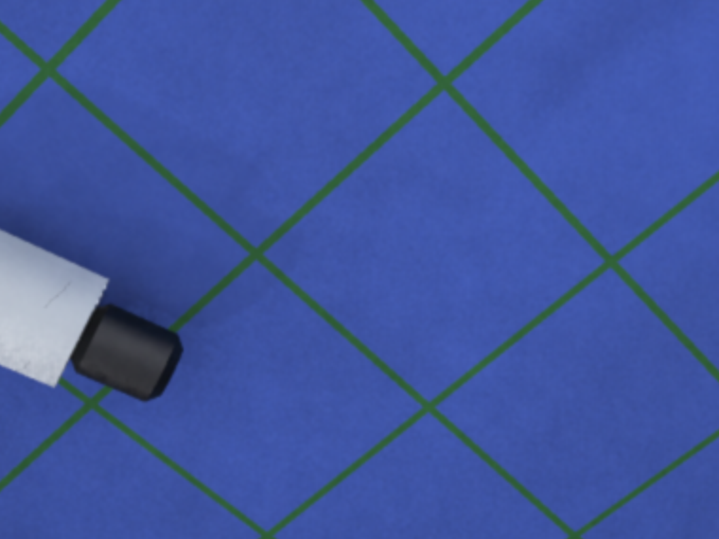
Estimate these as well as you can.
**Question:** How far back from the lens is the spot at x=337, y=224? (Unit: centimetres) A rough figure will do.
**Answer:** 15

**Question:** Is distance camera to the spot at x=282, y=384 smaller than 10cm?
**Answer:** No.

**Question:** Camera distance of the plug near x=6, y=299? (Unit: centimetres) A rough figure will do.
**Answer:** 14

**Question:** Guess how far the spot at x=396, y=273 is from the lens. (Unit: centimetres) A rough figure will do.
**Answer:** 16

